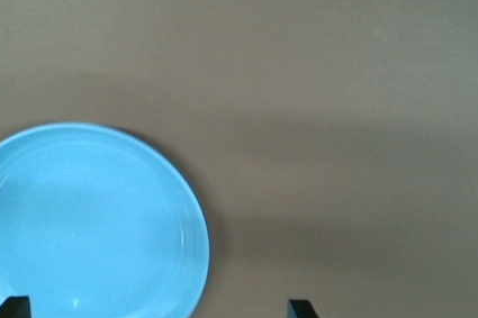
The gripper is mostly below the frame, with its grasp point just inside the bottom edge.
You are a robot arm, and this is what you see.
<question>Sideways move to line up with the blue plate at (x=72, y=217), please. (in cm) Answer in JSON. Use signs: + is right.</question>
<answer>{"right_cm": -8.2}</answer>
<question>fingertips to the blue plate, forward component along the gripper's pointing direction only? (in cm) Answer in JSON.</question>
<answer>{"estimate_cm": 18.1}</answer>
